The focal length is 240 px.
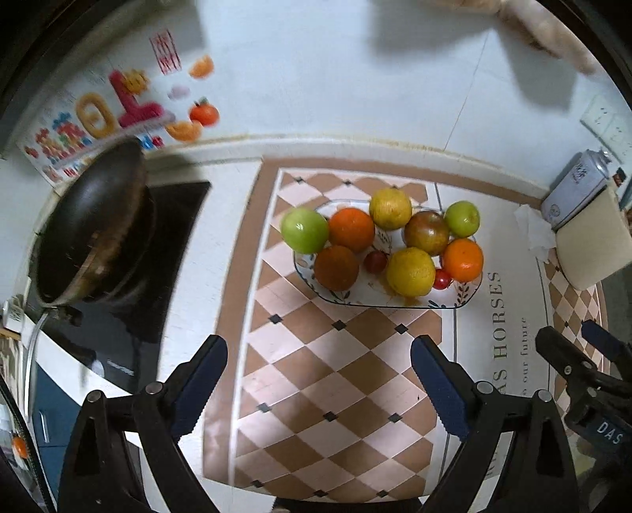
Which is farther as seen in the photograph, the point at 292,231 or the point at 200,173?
the point at 200,173

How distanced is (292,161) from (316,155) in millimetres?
47

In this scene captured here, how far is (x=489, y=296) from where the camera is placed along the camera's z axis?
304 millimetres

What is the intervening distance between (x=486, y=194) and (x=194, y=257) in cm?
55.1

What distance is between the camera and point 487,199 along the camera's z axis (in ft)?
1.236

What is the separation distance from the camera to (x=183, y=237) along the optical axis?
1.170 ft

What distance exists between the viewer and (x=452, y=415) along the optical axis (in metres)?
0.066

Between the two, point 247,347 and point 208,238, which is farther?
point 208,238

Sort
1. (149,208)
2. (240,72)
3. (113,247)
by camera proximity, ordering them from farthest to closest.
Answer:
(149,208), (240,72), (113,247)

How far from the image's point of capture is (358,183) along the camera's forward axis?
39.0cm

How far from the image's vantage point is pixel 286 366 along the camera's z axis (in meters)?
0.280

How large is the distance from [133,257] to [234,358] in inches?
8.18

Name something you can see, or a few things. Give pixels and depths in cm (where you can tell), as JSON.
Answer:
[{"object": "reddish apple", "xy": [427, 233], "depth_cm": 28.2}, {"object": "dark pan", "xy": [93, 225]}, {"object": "patterned oval plate", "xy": [466, 298], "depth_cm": 27.8}, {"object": "black stove", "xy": [119, 316], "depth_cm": 30.2}, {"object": "brown fruit", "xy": [337, 267], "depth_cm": 27.2}]

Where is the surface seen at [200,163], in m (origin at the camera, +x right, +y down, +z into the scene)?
(-0.247, -0.220, 0.432)

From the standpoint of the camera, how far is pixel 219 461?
0.224m

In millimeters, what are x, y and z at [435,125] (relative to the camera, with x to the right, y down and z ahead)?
(200, -240, 320)

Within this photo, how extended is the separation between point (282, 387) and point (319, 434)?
7.7 centimetres

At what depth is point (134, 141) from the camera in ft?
0.854
